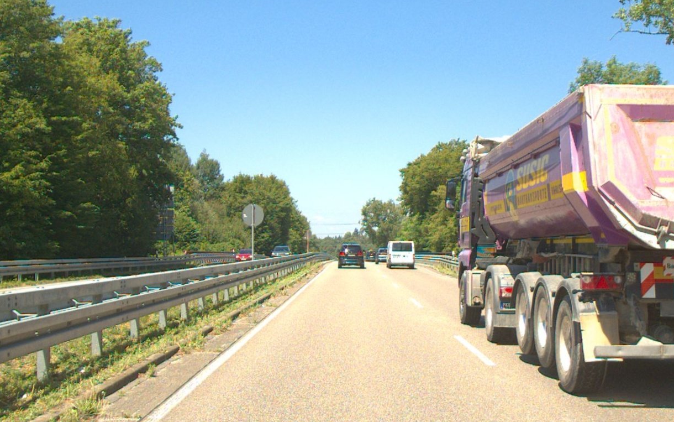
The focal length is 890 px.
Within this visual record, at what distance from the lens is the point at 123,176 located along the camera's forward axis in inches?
2210

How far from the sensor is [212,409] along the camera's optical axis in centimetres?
840

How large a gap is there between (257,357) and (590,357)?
514 cm

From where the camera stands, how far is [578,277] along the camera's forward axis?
1116cm

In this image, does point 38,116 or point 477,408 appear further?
point 38,116

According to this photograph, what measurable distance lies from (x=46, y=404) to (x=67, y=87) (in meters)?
41.1

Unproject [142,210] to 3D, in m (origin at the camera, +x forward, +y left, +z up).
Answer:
(61.17, 13.21, 0.02)

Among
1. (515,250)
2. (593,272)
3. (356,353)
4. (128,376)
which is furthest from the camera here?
(515,250)

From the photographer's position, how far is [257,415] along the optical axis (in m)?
8.11

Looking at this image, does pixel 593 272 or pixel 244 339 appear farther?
pixel 244 339

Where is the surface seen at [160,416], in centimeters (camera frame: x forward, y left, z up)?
(802, 159, -176)

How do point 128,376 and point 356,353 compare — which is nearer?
point 128,376

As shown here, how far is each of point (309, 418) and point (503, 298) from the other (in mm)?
6815

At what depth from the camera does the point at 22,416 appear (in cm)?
734

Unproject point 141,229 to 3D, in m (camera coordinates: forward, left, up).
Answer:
(61.51, 13.35, -1.21)

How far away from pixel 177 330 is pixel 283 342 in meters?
1.86

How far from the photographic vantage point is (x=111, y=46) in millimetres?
57267

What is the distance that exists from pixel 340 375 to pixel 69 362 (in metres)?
3.27

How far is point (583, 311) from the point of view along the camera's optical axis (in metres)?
9.29

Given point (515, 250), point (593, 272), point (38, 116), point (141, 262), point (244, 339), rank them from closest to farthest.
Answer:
point (593, 272), point (244, 339), point (515, 250), point (38, 116), point (141, 262)

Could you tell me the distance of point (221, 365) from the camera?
1155 cm

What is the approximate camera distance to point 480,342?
583 inches

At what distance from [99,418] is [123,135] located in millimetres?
52092
